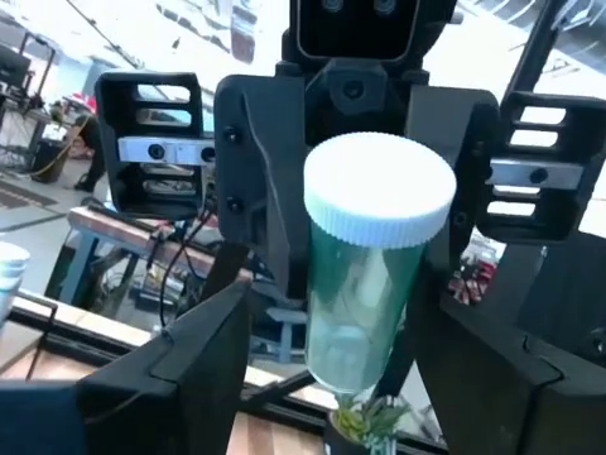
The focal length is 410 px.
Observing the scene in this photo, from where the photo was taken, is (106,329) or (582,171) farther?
(106,329)

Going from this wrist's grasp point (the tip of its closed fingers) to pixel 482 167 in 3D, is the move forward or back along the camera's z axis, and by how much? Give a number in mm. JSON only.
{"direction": "forward", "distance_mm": 48}

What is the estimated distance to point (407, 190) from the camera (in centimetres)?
7.4

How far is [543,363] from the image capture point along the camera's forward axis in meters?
0.06

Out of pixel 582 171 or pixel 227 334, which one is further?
pixel 582 171

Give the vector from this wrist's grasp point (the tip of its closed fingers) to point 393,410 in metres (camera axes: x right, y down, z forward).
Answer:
(0.140, 0.283, 0.564)

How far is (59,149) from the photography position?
16.026 feet

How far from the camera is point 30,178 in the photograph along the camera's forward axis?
5.00 m

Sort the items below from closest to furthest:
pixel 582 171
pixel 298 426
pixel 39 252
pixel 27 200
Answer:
pixel 582 171
pixel 298 426
pixel 39 252
pixel 27 200

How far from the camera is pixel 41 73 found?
4619 mm

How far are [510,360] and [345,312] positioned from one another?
0.117 feet

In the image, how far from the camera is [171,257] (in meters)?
1.63

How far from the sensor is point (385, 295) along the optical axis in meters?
0.09

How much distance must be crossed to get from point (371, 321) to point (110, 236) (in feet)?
5.60

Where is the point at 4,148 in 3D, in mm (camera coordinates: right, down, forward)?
(-3475, -918, 4695)

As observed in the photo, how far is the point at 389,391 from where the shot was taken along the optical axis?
714mm

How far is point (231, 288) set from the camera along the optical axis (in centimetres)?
9.9

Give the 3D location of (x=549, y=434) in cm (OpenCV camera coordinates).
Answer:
(3.4, 2.9, 5.6)

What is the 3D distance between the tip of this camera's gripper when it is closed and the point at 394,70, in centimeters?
11.8

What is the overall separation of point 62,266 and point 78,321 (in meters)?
1.62

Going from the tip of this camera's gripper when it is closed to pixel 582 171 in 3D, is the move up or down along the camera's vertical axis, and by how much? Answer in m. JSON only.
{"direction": "up", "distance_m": 0.041}

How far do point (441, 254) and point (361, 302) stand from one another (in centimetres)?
2.4

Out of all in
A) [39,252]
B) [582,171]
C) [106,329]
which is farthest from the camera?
[39,252]

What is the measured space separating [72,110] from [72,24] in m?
0.94

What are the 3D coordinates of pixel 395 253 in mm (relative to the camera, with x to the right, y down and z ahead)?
(17, 5, 76)

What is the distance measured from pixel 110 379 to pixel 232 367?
0.03m

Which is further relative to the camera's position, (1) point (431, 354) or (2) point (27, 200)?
(2) point (27, 200)
